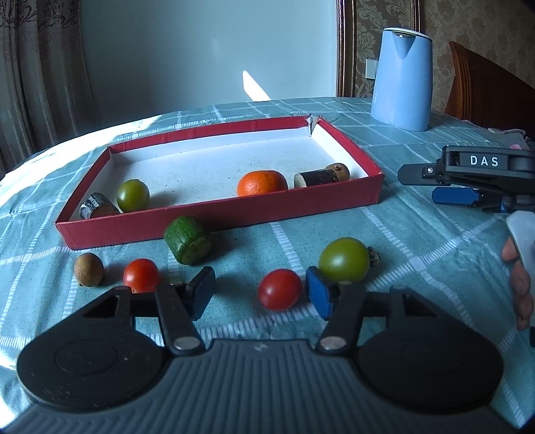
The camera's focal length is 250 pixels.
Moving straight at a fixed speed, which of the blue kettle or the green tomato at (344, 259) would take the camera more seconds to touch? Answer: The blue kettle.
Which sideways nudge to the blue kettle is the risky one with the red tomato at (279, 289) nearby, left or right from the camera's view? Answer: Left.
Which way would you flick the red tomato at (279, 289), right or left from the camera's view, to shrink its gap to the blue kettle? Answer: Right.
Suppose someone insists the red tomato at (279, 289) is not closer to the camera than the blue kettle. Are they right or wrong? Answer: Wrong.
